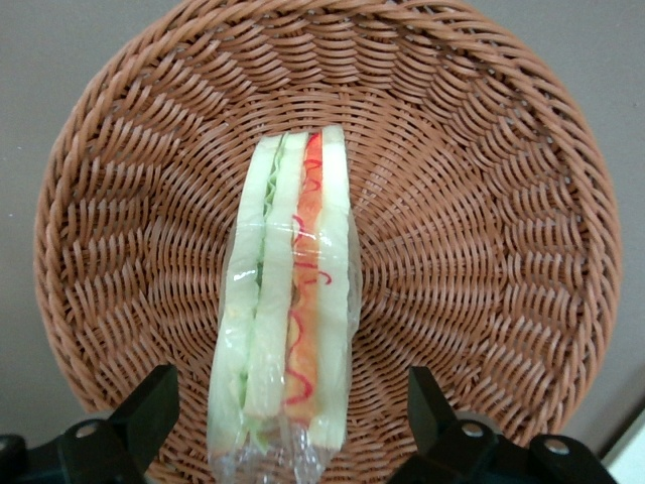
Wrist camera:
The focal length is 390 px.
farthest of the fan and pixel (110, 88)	Not in this picture
plastic-wrapped triangular white-bread sandwich pixel	(287, 332)
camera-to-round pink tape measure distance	No round pink tape measure in view
